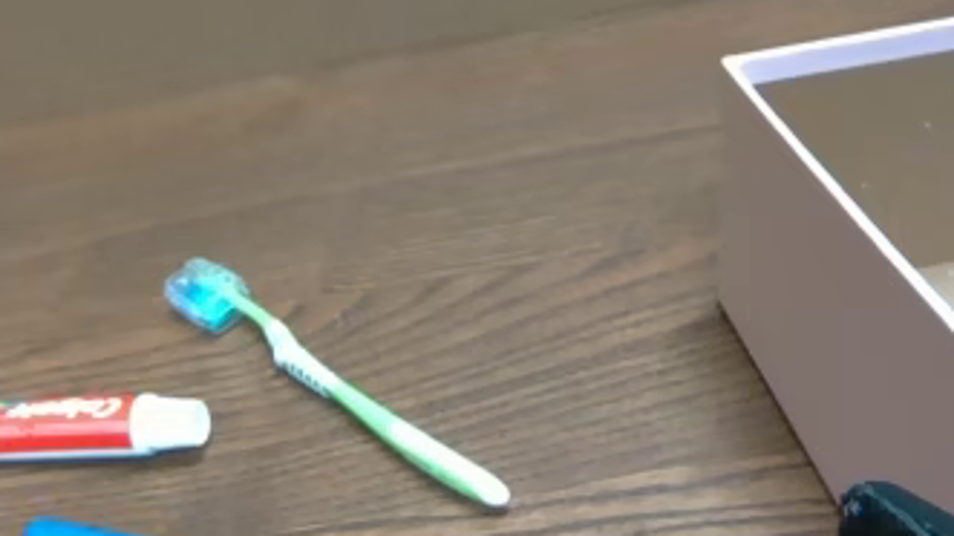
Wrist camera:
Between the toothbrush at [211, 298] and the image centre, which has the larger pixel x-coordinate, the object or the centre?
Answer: the centre
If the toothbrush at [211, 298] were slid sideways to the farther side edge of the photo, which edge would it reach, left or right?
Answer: right
